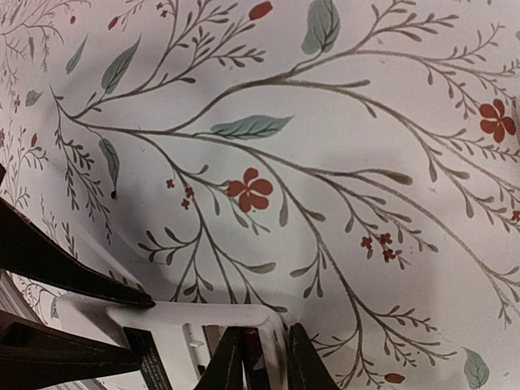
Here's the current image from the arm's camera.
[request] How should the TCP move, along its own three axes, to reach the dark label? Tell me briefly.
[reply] That's 5.2 cm left, 0.9 cm down and 0.0 cm forward.
